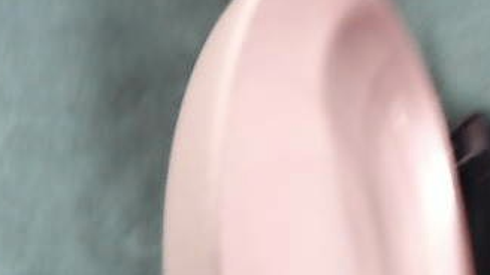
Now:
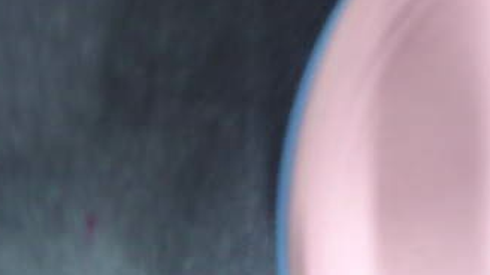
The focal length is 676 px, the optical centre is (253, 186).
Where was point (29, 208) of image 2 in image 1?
out of view
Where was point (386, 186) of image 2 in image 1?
out of view
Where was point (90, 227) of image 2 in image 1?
out of view
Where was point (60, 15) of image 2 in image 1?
out of view
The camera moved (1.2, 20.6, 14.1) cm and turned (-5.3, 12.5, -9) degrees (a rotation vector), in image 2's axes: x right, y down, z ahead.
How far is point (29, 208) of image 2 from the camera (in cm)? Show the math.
Match in image 1: out of view, so can't triangulate
Depth by eye ≈ 15.9 cm
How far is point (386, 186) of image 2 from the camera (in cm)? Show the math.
Match in image 1: out of view, so can't triangulate
Depth by eye ≈ 17.7 cm
